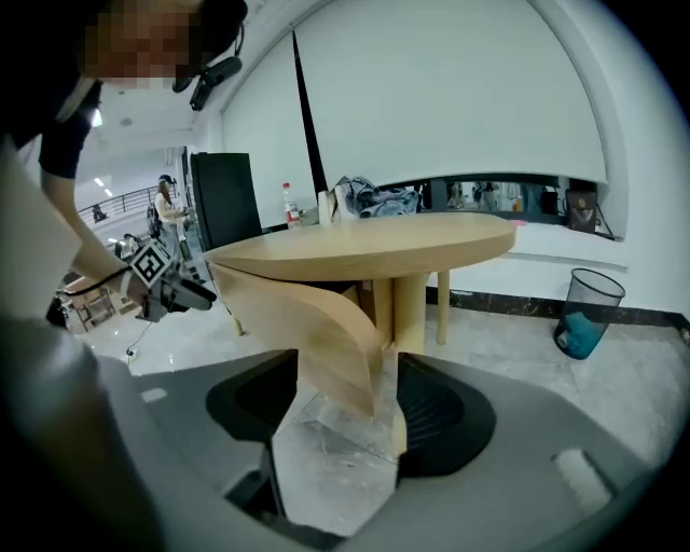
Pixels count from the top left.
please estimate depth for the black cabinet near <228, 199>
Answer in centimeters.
About 82 cm.
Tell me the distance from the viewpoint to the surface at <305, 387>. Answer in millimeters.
Around 437 mm.
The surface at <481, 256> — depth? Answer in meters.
Looks like 0.08 m.
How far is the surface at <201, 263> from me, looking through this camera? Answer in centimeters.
I'd say 173 cm.
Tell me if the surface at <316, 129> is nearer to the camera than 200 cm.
yes
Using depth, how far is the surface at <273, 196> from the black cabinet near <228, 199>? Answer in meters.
About 0.68 m.
